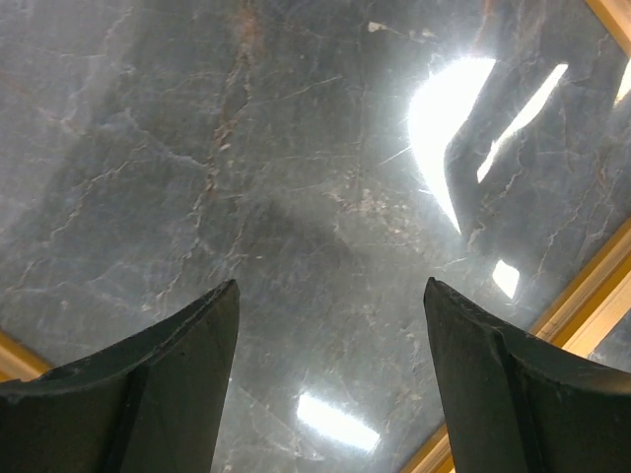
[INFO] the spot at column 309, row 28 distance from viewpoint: 0.187 m.
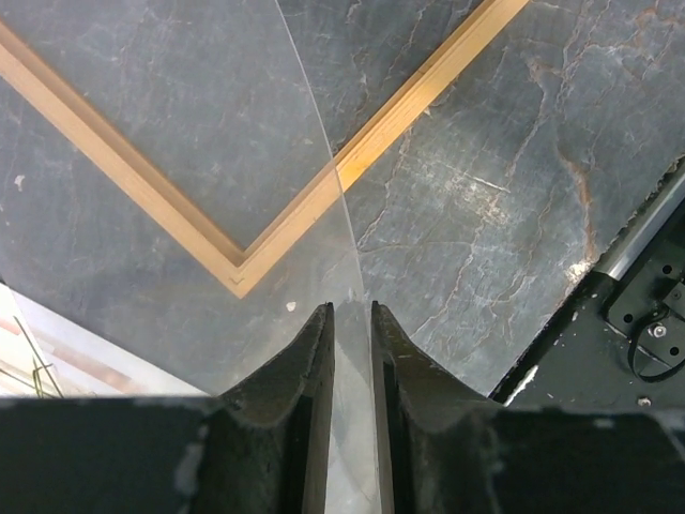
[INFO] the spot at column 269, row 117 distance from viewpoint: 0.305 m.
